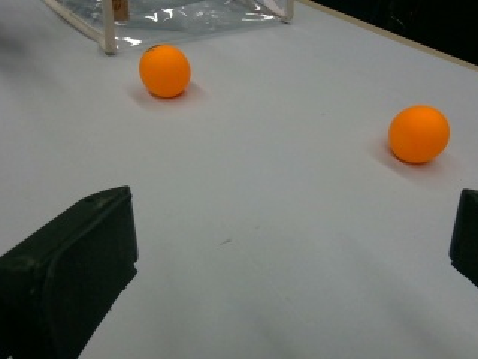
Tell me if the lettered ball @ <166, 71> would slide into a 5 cm opening without touching the sides.
(A) No
(B) Yes
B

For this image, determine the depth of the plain ball @ <418, 133>.
(A) 14.6 cm
(B) 47.6 cm
(C) 21.6 cm
(D) 32.1 cm
C

Give me the depth of the lettered ball @ <166, 71>.
(A) 13.0 cm
(B) 46.7 cm
(C) 24.7 cm
(D) 88.4 cm
C

